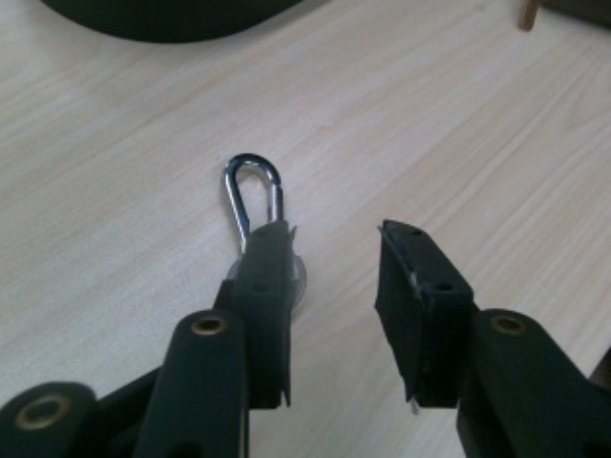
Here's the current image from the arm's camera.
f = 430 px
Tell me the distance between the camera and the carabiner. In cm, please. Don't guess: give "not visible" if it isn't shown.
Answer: 17.1 centimeters.
